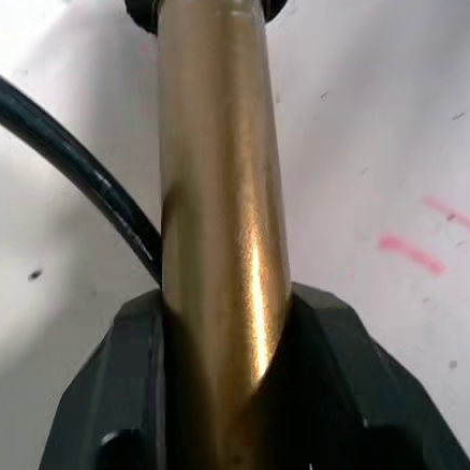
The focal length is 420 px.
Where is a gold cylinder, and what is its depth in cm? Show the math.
Position in the image: (226, 270)
Endpoints: (163, 257), (286, 255)
Size in the image = sqrt((286 - 163)^2 + (257 - 255)^2) = 123 px
True size: about 2.4 cm
Depth = focal length * true size / size in the image = 420 * 2.4 / 123 = 8.2 cm
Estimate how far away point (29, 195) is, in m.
0.115
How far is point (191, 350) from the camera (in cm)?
7.4
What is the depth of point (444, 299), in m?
0.122
